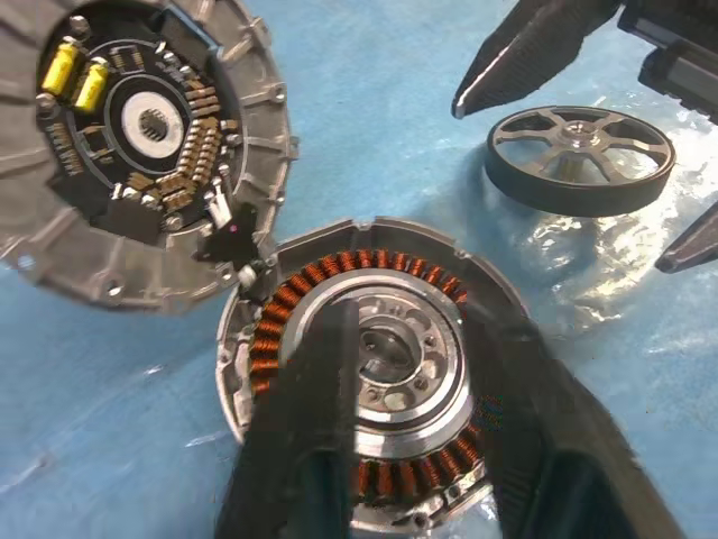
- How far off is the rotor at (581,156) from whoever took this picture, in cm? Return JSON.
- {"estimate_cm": 20.2}
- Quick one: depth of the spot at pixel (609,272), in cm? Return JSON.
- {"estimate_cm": 20.4}
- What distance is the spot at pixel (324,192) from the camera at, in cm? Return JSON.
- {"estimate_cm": 20.3}
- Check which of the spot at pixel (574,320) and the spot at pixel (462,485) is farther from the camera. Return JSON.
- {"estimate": "spot at pixel (574,320)"}
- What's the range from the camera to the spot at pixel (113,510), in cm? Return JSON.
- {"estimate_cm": 12.1}
